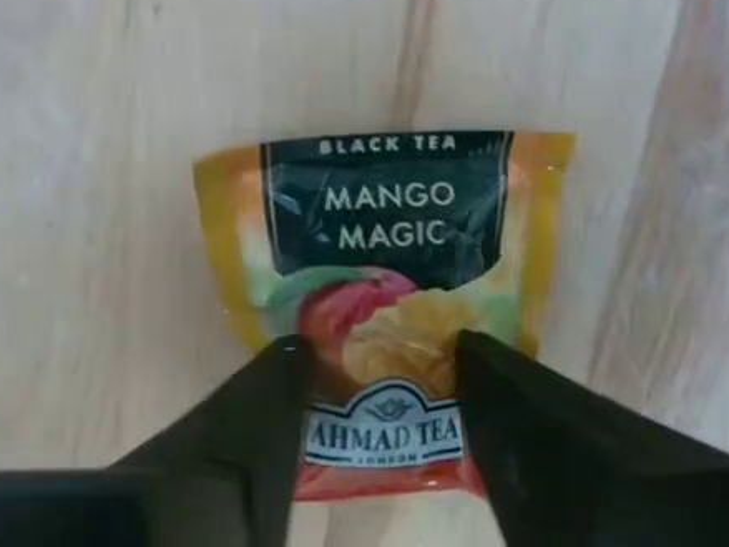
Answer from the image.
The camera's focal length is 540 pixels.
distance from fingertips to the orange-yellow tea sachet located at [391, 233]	0.040 m
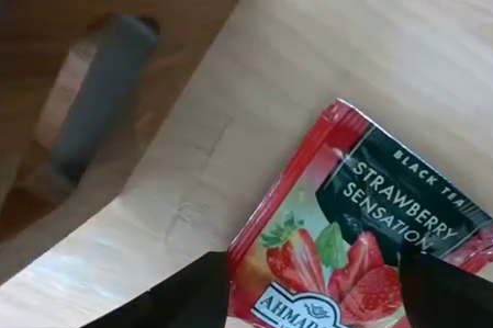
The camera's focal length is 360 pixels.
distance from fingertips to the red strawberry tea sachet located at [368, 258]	0.016 m
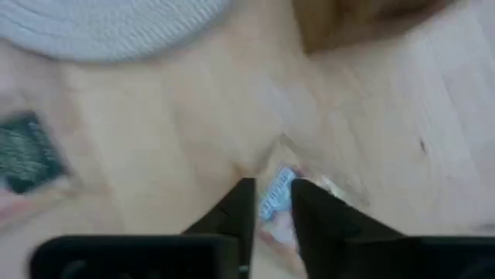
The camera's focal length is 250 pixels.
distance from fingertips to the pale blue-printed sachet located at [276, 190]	0.054 m
